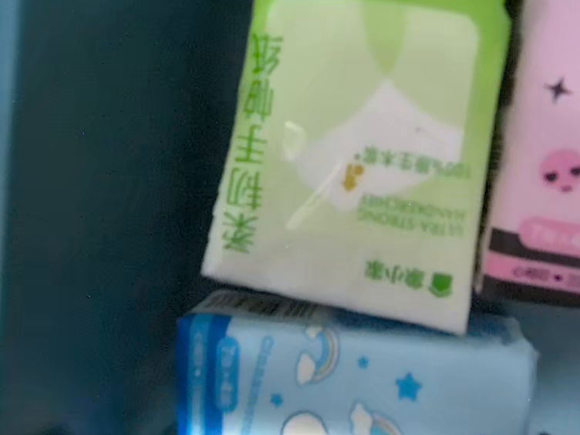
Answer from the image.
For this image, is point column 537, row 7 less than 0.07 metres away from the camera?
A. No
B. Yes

A

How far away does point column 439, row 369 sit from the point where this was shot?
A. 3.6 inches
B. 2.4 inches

A

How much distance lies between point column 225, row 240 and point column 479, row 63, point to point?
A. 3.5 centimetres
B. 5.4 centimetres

B

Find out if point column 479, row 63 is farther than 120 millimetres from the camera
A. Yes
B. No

B

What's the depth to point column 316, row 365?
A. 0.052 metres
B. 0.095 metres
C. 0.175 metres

B

